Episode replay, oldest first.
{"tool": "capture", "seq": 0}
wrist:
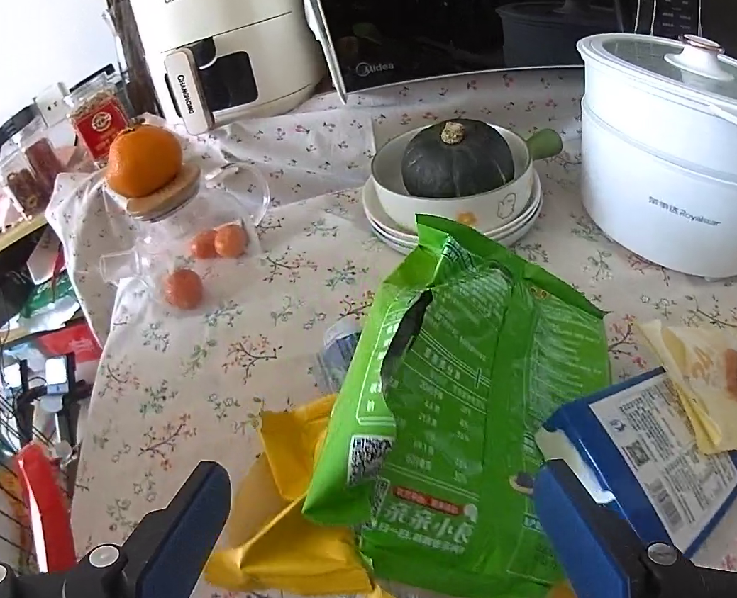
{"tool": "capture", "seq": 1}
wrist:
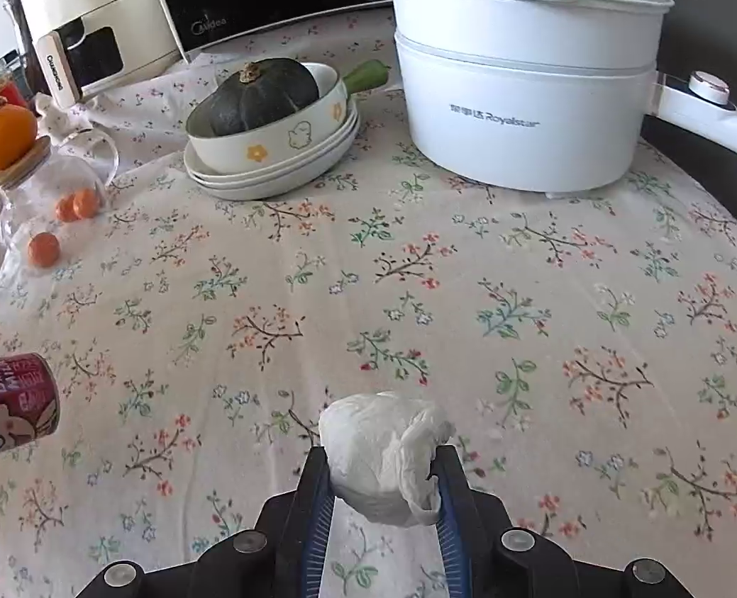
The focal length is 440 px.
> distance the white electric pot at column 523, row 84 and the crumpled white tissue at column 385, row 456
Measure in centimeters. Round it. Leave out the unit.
26
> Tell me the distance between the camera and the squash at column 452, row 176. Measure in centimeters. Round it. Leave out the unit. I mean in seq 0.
34
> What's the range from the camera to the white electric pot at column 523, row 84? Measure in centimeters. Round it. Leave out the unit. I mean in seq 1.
25
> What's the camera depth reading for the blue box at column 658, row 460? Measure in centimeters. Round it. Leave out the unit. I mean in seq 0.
15
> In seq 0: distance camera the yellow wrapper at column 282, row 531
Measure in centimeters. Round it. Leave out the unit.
14
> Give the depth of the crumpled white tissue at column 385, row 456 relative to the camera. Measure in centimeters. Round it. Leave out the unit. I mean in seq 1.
10
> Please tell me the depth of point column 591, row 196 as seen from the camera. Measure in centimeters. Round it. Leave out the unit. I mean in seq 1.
32
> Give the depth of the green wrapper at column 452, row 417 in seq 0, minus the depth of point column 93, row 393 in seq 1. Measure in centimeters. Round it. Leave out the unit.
-12
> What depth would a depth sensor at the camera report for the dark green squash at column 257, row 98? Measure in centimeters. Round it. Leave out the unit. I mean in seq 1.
32
